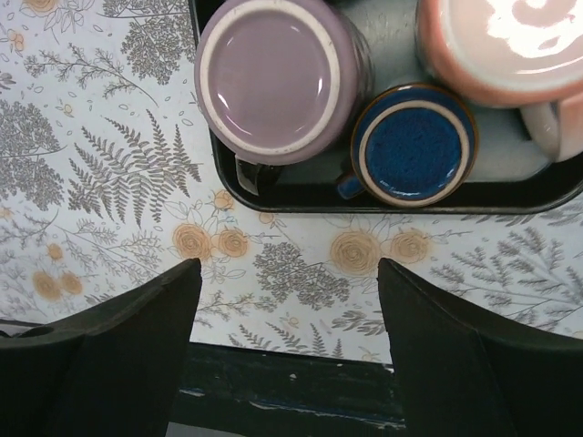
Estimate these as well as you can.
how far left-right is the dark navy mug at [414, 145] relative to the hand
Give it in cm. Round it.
6 cm right

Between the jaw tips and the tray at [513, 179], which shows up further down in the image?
The jaw tips

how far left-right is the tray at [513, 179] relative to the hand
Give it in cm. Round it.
15 cm right

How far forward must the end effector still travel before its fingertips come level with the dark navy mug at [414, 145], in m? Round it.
Around 0.06 m

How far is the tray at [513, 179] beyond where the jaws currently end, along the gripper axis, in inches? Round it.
Around 4 in

